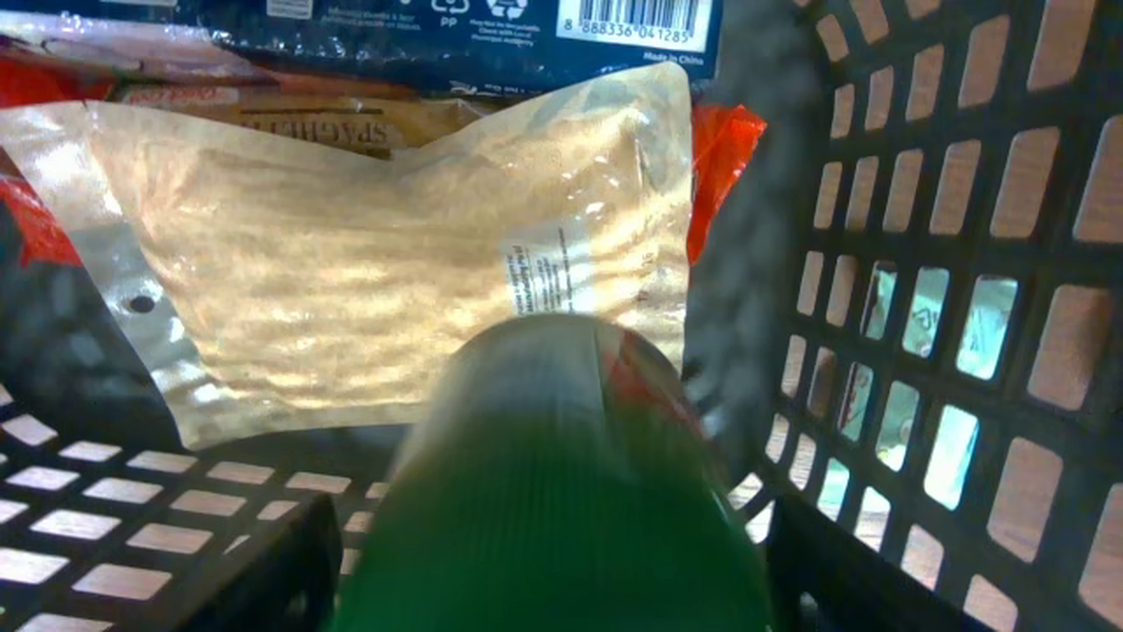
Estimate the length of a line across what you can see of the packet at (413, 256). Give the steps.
Physical span ≈ 22.1 cm
Edge pixels: (94, 278), (684, 239)
Apparent span = √((684 − 94)² + (278 − 239)²) = 591 px
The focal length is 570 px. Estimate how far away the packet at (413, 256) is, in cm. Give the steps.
Distance from the camera = focal length × physical span / apparent span = 570 × 22.1 / 591 = 21.3 cm
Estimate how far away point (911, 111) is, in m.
0.174
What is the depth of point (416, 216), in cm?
19.6
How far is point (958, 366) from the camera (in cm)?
14.8
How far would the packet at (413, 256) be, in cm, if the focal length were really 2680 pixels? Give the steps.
Distance from the camera = focal length × physical span / apparent span = 2680 × 22.1 / 591 = 100.2 cm
